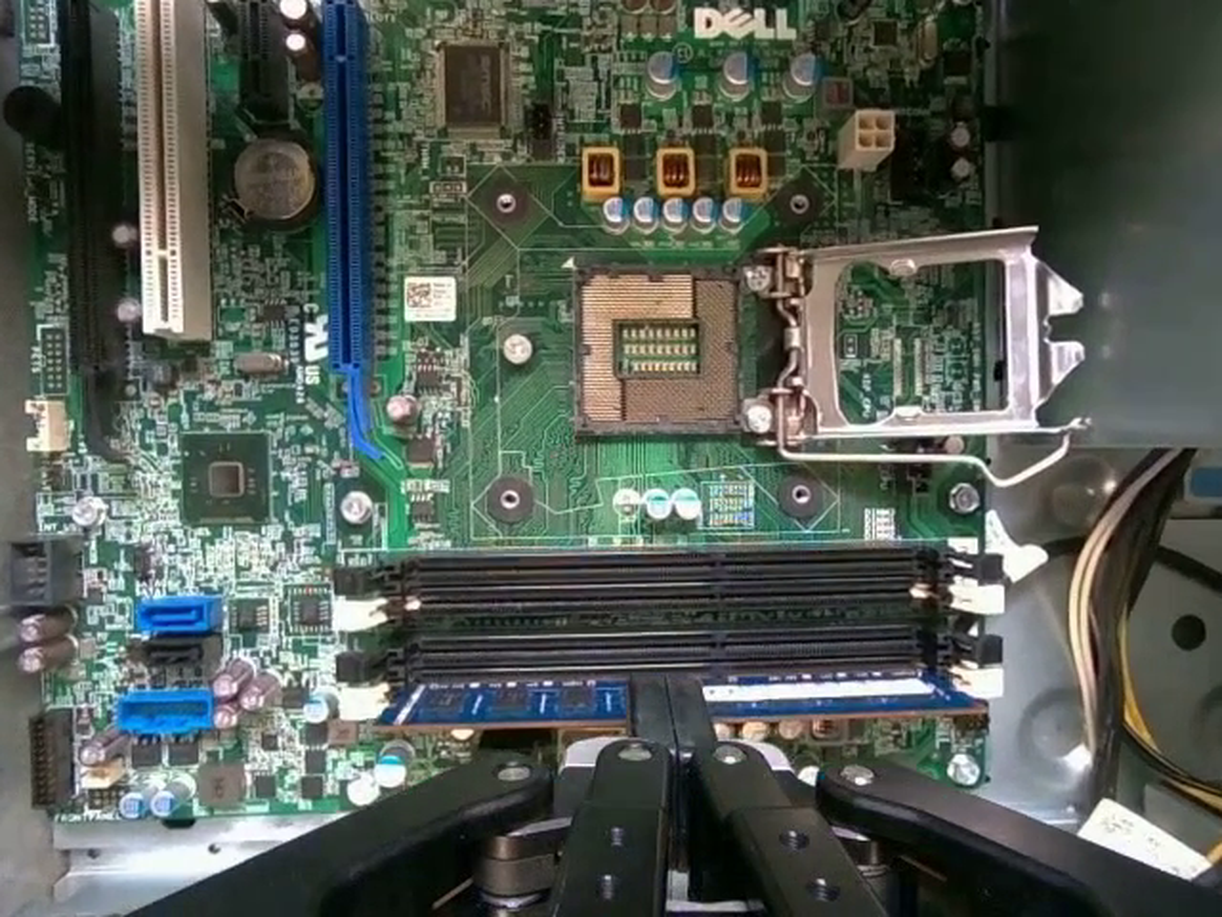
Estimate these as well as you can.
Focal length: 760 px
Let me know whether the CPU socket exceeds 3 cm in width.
Yes.
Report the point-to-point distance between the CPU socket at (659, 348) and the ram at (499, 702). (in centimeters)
9.6 cm.
